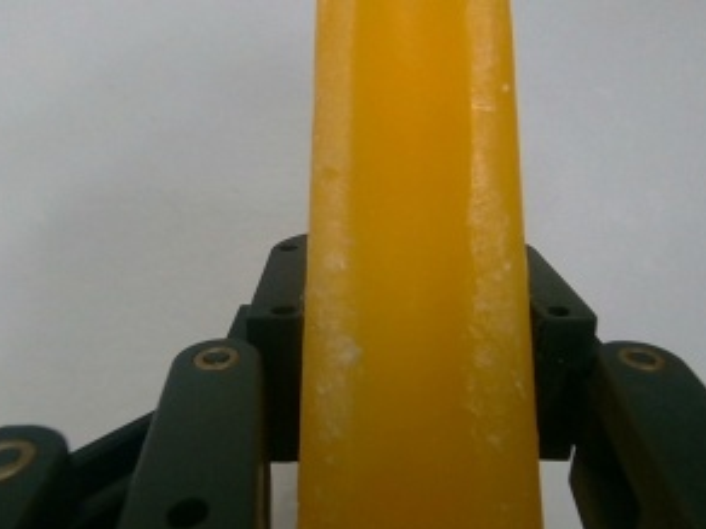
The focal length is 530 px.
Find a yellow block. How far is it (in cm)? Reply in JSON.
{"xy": [419, 455], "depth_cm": 6.8}
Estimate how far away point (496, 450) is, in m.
0.068
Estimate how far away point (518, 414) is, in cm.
7.0
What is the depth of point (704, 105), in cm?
21.4
